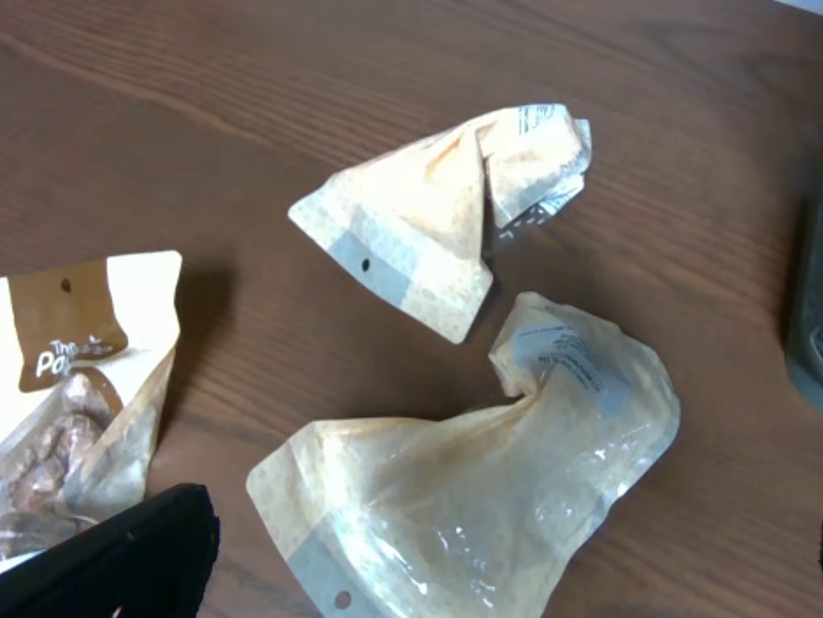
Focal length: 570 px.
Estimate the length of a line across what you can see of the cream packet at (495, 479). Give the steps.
Actual size ≈ 21.2 cm
Edges: (309, 594), (667, 375)
Apparent size = √((667 - 309)² + (594 - 375)²) = 420 px
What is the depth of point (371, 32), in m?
0.462
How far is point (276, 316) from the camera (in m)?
0.342
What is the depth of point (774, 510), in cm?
31.4
